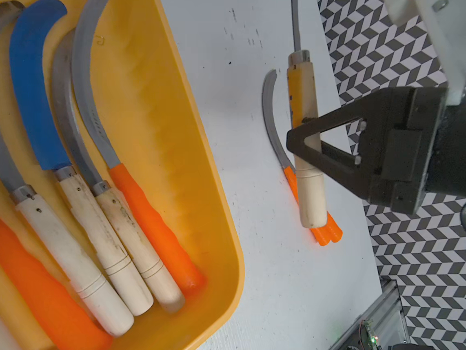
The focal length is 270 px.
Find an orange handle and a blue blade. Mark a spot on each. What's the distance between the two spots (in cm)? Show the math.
Orange handle: at (66, 324), depth: about 21.4 cm
Blue blade: at (36, 21), depth: about 23.6 cm
Difference in the image plane: about 23.9 cm
Depth difference = 23.6 - 21.4 = 2.2 cm
Total distance = sqrt(difference in the image plane^2 + depth difference^2) = sqrt(23.9^2 + 2.2^2) = 24.0 cm
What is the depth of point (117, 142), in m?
0.28
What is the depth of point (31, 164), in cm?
22.8
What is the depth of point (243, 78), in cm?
41.8
